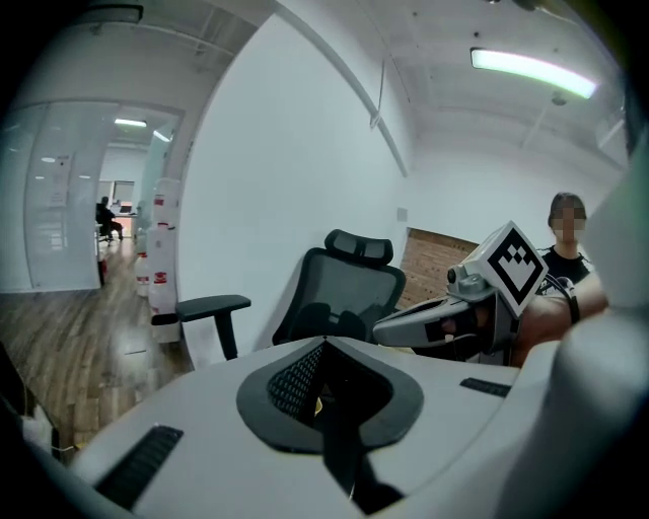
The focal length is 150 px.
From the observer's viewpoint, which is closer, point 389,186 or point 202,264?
point 202,264

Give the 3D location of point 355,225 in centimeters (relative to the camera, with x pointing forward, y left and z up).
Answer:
(116.5, -25.5, 28.8)

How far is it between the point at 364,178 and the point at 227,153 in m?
0.977

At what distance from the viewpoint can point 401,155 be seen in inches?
55.43

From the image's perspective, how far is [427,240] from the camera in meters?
1.990

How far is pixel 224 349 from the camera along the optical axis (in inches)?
17.20

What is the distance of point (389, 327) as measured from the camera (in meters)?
0.151

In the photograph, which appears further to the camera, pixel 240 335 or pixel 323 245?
pixel 323 245

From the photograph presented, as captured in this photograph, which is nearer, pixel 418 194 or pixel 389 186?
pixel 389 186

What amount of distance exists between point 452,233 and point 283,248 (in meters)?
2.237

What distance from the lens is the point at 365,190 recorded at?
113.9 cm

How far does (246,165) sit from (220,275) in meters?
0.429

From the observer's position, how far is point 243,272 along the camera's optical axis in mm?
609

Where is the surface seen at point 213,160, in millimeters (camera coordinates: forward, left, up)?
(391, 362, 339)

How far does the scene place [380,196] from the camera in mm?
1373

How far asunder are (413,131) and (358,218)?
182.6 cm

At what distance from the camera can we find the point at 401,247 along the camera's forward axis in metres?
2.158

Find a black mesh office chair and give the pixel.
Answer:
(350,289)
